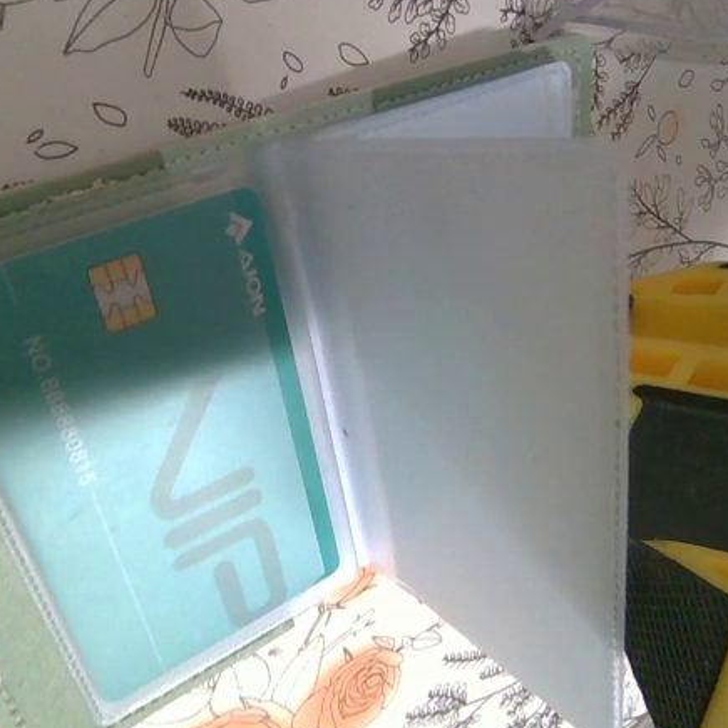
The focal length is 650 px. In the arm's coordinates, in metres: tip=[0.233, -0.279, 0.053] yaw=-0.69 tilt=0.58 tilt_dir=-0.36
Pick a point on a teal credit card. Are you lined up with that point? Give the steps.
Teal credit card: pixel (124, 419)
Where the gripper would land: (193, 474)
Offset right in the picture ≈ -0.013 m
Offset up in the picture ≈ 0.014 m
Picture right, in the arm's axes = (cos(yaw), sin(yaw)) = (cos(-0.69), sin(-0.69)) = (0.771, -0.637)
Picture up, in the arm's axes = (-sin(yaw), cos(yaw)) = (0.637, 0.771)
Move = offset right · picture right + offset up · picture up = -0.013 · (0.771, -0.637) + 0.014 · (0.637, 0.771) = (-0.001, 0.019) m
Target = tip + move = (0.233, -0.279) + (-0.001, 0.019) = (0.232, -0.260) m
Distance to move = √((-0.001)² + 0.019²) = 0.019 m
Lined up (within 0.02 m)? 0.019 < 0.02, so yes
